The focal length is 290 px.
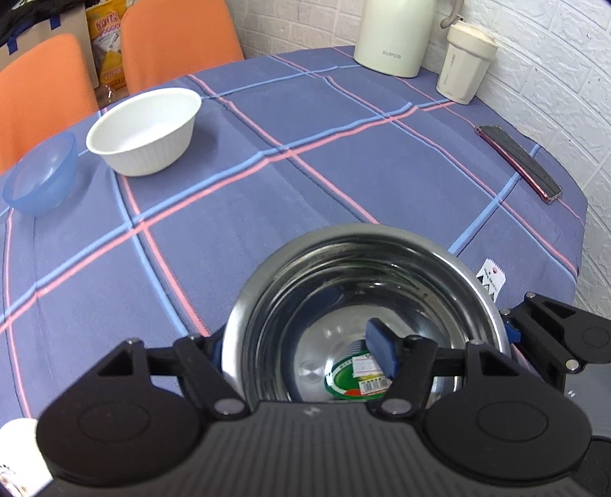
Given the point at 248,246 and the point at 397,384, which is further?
the point at 248,246

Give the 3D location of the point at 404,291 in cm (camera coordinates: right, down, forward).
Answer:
(4.9, 2.0, 14.9)

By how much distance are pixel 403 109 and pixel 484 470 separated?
0.399 meters

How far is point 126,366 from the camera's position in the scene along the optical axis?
0.075 m

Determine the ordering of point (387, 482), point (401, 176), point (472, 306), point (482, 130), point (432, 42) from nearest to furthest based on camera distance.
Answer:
1. point (387, 482)
2. point (472, 306)
3. point (401, 176)
4. point (482, 130)
5. point (432, 42)

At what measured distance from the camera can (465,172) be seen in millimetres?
277

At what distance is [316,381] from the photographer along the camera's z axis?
141 mm

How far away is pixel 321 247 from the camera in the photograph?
13.2 cm

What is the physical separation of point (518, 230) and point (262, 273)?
0.265 meters

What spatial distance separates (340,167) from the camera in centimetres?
24.9

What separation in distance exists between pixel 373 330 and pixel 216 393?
8.6 centimetres

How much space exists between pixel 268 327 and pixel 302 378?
0.136 feet

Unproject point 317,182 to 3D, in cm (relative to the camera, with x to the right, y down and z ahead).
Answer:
(0.2, -6.1, 23.4)

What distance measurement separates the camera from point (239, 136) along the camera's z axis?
0.260 meters

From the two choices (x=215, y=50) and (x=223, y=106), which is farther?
(x=215, y=50)

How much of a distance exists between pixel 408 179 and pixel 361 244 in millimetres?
146

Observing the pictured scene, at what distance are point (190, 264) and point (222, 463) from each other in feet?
0.508

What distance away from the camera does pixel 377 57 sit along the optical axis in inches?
15.78

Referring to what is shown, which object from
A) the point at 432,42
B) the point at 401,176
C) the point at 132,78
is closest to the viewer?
the point at 401,176

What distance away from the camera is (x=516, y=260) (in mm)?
215

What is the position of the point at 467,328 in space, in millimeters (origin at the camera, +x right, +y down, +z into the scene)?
(81, 39, 132)

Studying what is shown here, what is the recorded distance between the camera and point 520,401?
0.052 m
